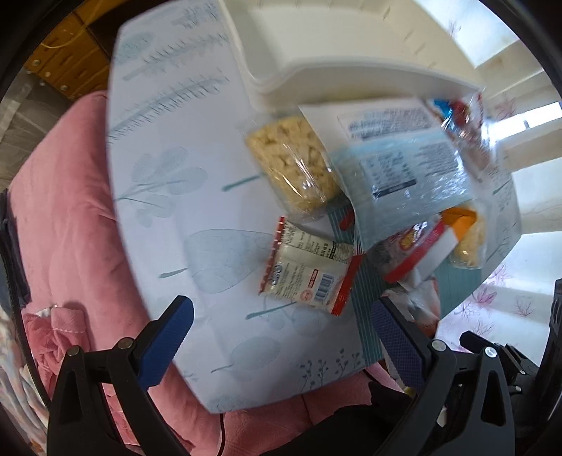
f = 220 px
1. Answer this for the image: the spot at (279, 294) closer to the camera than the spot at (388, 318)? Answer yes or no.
no
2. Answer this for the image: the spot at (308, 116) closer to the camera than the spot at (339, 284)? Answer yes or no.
yes
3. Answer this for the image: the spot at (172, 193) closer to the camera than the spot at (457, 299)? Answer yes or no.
yes
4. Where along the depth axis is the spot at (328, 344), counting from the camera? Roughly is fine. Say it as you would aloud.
twenty centimetres
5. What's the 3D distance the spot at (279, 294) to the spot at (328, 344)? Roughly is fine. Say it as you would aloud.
eight centimetres
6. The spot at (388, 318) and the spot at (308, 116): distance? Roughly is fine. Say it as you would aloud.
sixteen centimetres
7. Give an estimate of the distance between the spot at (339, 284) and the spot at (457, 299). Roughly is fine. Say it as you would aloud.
twenty-one centimetres
